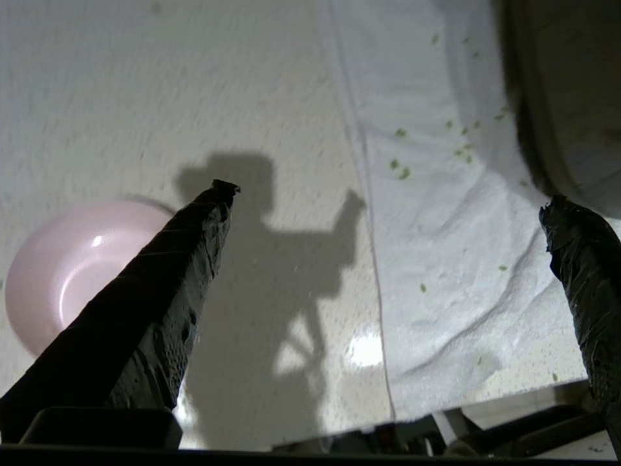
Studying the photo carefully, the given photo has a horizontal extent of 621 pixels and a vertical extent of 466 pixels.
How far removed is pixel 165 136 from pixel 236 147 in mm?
57

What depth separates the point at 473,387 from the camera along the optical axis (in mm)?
387

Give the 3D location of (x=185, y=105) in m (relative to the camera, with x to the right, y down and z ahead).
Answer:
(-0.105, -0.107, 0.370)

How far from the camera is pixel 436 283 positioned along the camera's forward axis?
15.52 inches

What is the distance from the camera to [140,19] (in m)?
0.373

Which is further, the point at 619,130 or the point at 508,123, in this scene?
the point at 508,123

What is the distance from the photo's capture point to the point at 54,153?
0.341 meters

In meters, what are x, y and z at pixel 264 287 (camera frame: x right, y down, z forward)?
(-0.038, 0.047, 0.362)

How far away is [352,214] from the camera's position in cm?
38.8

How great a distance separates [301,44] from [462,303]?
28.8 centimetres

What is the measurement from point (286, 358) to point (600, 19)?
37.0 centimetres

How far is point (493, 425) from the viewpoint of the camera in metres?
0.390

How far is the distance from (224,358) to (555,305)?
0.326 m

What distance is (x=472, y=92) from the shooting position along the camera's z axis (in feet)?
1.425

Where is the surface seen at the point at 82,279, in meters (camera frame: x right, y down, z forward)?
(-0.167, 0.034, 0.325)

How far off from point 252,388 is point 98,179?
206 mm

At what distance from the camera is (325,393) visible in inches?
14.20

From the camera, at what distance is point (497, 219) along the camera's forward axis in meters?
0.417

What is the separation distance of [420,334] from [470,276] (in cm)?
7.8
